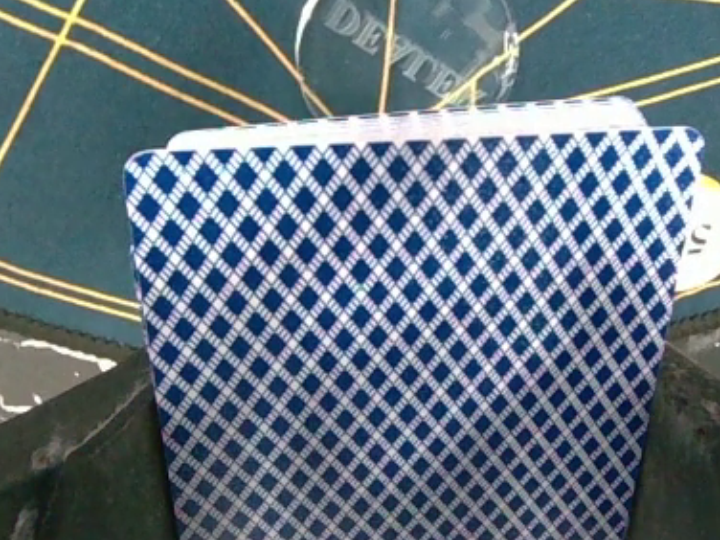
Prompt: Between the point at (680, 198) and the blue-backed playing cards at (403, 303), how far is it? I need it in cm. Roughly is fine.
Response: ~4 cm.

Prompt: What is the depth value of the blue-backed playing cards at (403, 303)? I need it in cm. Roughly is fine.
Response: ~10 cm.

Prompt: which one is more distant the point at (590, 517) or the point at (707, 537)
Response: The point at (590, 517).

